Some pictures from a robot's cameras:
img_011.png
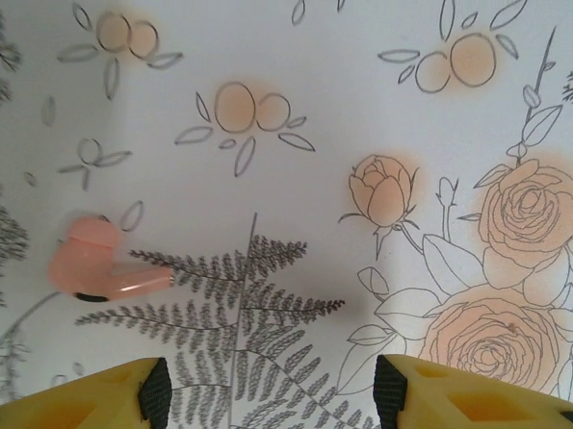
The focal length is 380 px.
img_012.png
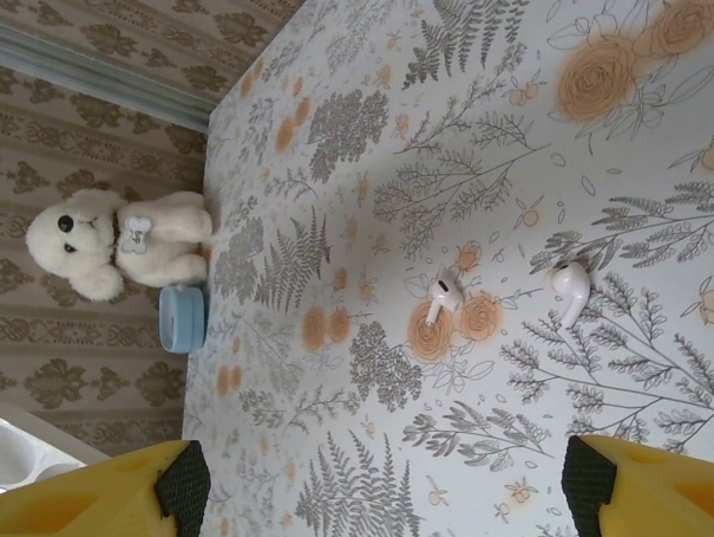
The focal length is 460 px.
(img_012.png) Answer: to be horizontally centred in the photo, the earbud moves left.
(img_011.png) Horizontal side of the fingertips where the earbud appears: left
